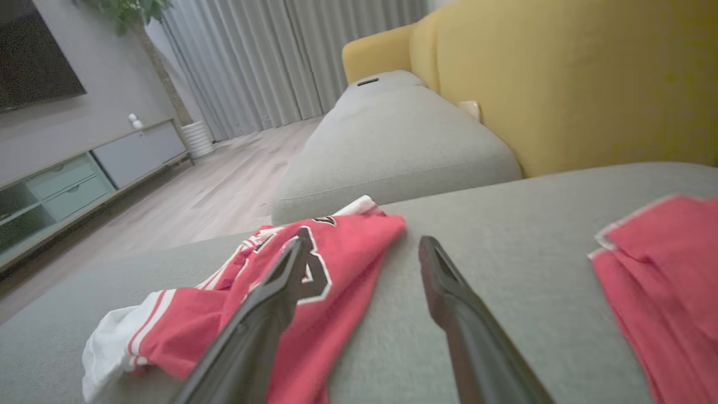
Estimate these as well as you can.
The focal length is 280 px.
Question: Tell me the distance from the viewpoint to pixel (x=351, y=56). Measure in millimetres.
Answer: Looks like 2551 mm.

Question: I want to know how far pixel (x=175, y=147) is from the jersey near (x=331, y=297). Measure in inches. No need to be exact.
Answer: They're about 123 in apart.

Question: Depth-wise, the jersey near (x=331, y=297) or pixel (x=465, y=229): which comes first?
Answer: The jersey near (x=331, y=297) is closest.

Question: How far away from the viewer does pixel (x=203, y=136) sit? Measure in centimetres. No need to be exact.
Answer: Looks like 311 cm.

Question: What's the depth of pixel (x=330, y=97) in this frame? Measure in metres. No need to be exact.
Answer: That's 3.51 m.

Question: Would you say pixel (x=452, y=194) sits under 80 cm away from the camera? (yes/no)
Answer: yes

